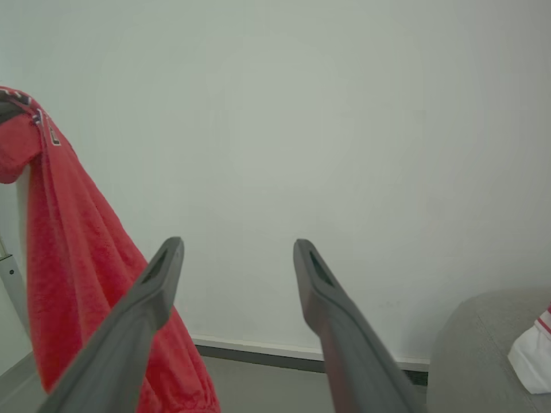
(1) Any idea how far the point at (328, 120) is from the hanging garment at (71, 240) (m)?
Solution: 0.479 m
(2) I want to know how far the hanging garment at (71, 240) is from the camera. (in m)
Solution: 0.151 m
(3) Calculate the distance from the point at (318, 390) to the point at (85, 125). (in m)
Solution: 0.859 m
